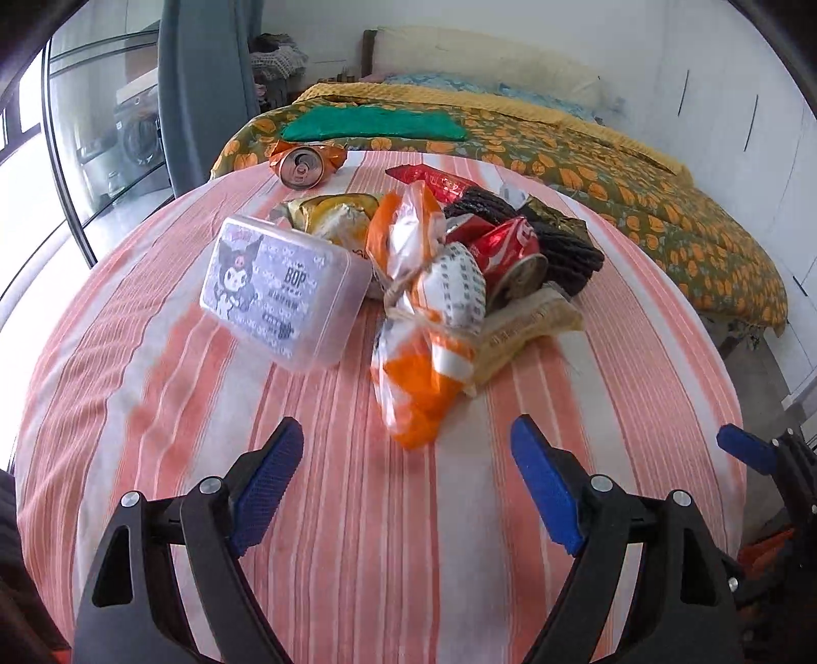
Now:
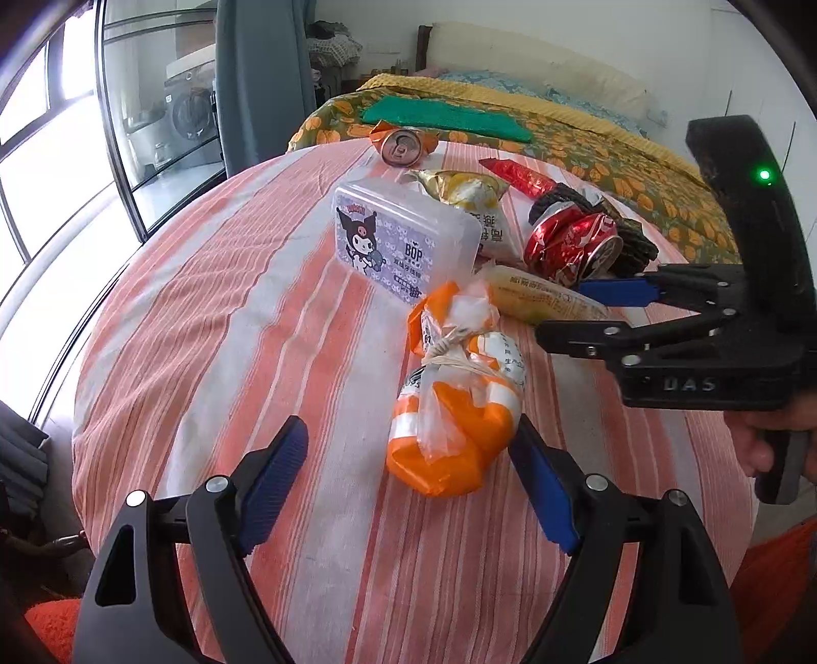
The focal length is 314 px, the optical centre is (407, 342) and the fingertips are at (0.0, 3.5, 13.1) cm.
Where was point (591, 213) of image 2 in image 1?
[506, 221]
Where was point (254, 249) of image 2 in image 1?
[135, 316]
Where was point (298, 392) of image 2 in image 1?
[153, 489]
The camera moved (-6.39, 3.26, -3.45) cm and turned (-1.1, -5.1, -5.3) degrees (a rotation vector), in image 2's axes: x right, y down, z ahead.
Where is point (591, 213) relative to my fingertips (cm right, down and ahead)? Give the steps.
Same point in image 1: (506, 221)
Lens distortion: too large to triangulate
Depth ≈ 21.9 cm
Right of the camera ≈ 15.8 cm
Down from the camera ≈ -11.1 cm
Offset = (right, down, depth) − fingertips = (15.8, -11.1, 21.9) − (0.0, 3.5, 13.1) = (15.8, -14.6, 8.8) cm
Is that point where the fingertips would close? no
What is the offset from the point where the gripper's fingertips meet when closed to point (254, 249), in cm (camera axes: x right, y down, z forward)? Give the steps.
Same point in image 1: (135, 316)
Lens distortion: too large to triangulate
Depth ≈ 21.9 cm
Right of the camera ≈ -12.1 cm
Down from the camera ≈ -7.3 cm
Offset = (right, down, depth) − fingertips = (-12.1, -7.3, 21.9) − (0.0, 3.5, 13.1) = (-12.1, -10.8, 8.8) cm
Is that point where the fingertips would close? no
